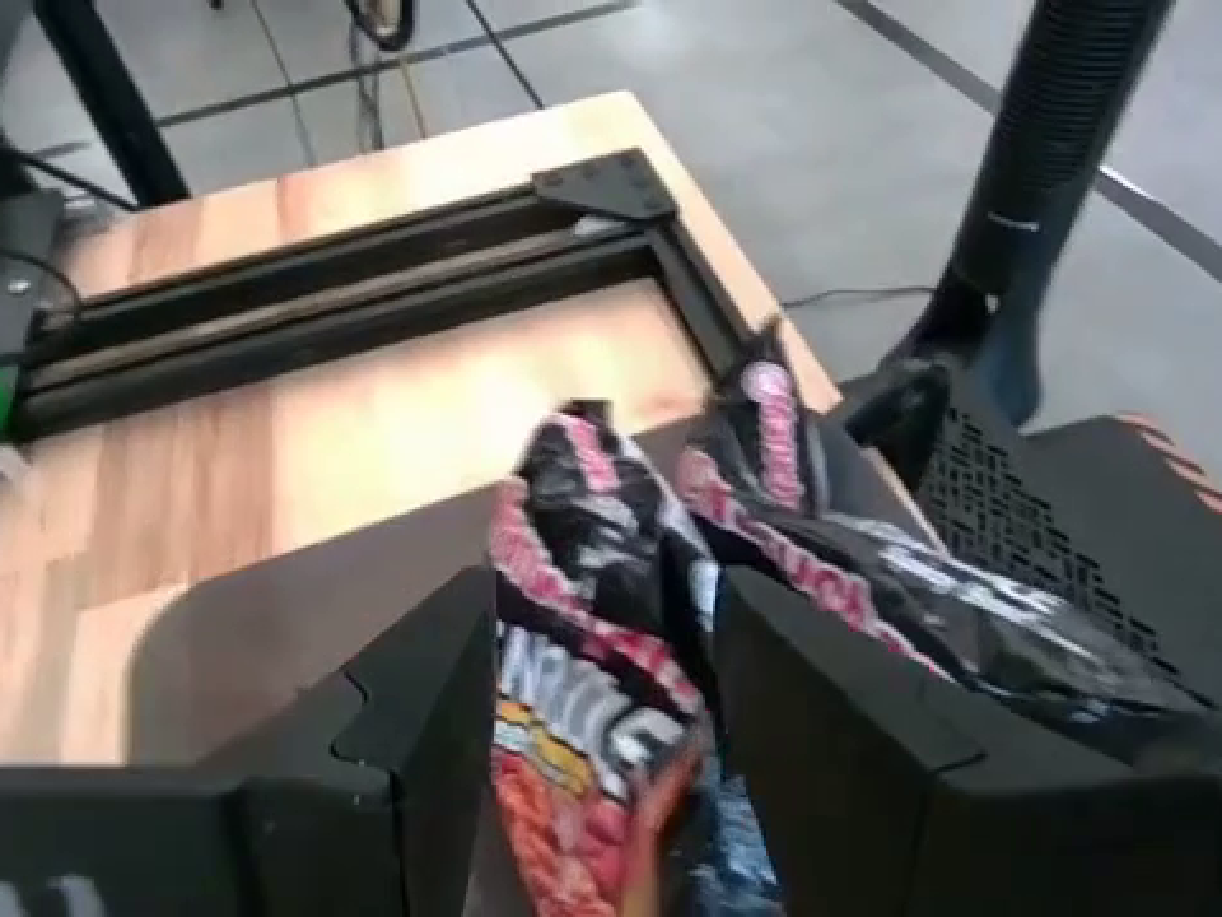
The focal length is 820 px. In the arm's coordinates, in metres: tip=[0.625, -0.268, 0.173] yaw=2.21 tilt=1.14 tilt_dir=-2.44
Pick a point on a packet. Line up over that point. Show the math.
Packet: at (983, 627)
Going straight down, the gripper lands at: (629, 757)
Offset right in the image ≈ 0.069 m
Offset up in the image ≈ 0.024 m
Image right, in the arm's axes = (cos(yaw), sin(yaw)) = (cos(2.21), sin(2.21)) = (-0.597, 0.803)
Image up, in the arm's axes = (-sin(yaw), cos(yaw)) = (-0.803, -0.597)
Move = offset right × image right + offset up × image up = 0.069 × (-0.597, 0.803) + 0.024 × (-0.803, -0.597) = (-0.060, 0.041) m
New position = tip + move = (0.625, -0.268) + (-0.060, 0.041) = (0.565, -0.227) m
Length of the move = √((-0.060)² + 0.041²) = 0.073 m
Lined up to begin with (within 0.02 m)? 0.073 ≥ 0.02, so no
